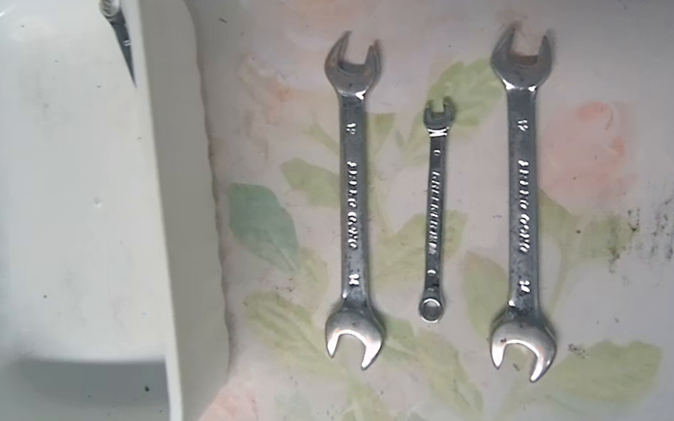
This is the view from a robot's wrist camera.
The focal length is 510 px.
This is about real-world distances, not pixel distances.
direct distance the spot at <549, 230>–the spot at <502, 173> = 3.2 centimetres.
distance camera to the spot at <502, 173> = 23.6 centimetres.
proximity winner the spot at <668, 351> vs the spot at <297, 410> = The spot at <668, 351>.
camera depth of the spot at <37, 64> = 29.6 centimetres.
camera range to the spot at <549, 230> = 23.3 centimetres.
